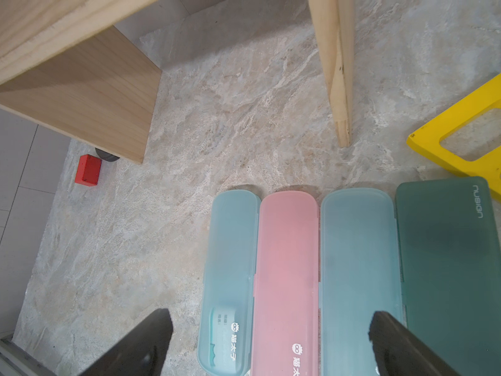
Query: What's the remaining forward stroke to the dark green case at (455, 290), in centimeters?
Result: Looks like 6.9 cm.
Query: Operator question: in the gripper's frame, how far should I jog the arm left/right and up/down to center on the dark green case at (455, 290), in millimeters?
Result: Move the gripper 160 mm to the right and 61 mm down.
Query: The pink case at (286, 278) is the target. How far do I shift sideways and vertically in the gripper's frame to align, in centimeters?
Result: The sideways and vertical offset from the gripper's axis to the pink case at (286, 278) is 1.8 cm to the right and 11.1 cm down.
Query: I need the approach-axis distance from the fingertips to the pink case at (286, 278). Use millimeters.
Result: Approximately 129 mm.
